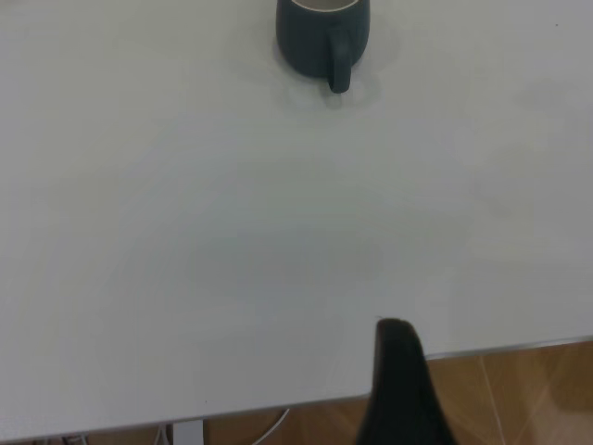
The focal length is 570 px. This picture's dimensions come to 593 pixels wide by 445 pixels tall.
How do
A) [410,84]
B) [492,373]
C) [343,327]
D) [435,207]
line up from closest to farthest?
1. [343,327]
2. [435,207]
3. [410,84]
4. [492,373]

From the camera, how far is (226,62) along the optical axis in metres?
0.556

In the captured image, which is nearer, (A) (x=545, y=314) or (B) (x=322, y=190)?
(A) (x=545, y=314)

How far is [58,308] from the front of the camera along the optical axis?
448 mm

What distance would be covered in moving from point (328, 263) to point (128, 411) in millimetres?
187

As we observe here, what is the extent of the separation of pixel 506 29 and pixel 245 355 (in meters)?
0.411

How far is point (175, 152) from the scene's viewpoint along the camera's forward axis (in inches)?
20.09

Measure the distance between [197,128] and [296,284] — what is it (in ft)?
0.581

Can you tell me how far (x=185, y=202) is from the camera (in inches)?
19.23

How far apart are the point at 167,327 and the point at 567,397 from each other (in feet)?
3.292

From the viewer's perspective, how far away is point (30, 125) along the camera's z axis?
1.719ft

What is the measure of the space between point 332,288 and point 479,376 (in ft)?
2.660

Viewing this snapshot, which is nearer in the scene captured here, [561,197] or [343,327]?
[343,327]

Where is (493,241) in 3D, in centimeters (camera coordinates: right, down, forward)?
(15.7, 1.0, 47.1)

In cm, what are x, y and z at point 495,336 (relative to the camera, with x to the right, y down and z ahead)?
(14.7, 8.2, 43.7)

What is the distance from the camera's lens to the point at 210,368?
42.7 centimetres

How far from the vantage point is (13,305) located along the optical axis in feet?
1.474

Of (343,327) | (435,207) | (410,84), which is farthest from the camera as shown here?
(410,84)

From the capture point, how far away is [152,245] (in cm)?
47.1

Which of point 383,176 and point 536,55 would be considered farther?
point 536,55

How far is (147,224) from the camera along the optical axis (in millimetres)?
479

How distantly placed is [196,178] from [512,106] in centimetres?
29.8

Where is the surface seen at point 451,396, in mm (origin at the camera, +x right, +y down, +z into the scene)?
(301, 339, 1157)
